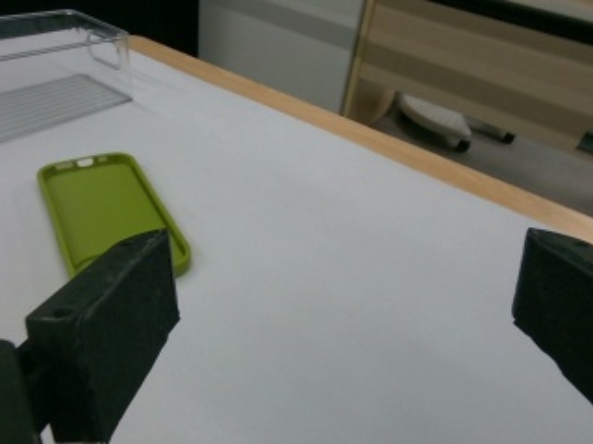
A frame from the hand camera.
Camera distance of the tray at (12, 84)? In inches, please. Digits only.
14
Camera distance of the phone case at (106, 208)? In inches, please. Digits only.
13
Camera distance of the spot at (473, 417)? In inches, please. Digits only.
9
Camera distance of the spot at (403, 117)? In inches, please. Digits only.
82
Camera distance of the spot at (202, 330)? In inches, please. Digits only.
10
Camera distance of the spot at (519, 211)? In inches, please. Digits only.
17
